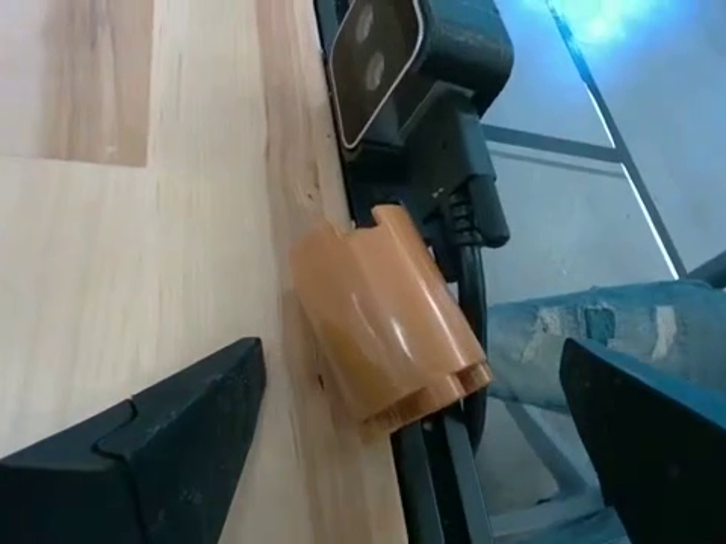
[request] Tell me: the spot at pixel (173, 488) or the spot at pixel (378, 242), which is nearer the camera?
[reply] spot at pixel (173, 488)
[request] Tell me: the spot at pixel (161, 38) or the spot at pixel (29, 316), which is nearer the camera?
[reply] spot at pixel (29, 316)
[request] camera to the spot at pixel (127, 88) distance pls
Use cm. Leave out the unit.
[reply] 13.4
[request] Can you measure the spot at pixel (80, 154) to the spot at pixel (378, 242) (cm)? Leave out the unit.
[reply] 7.6
[request] Range to the spot at pixel (80, 154) (cm)? Leave out the unit.
[reply] 12.0
[request] Distance of the spot at pixel (223, 293) from the lens (cm)? Leave out the unit.
[reply] 11.6
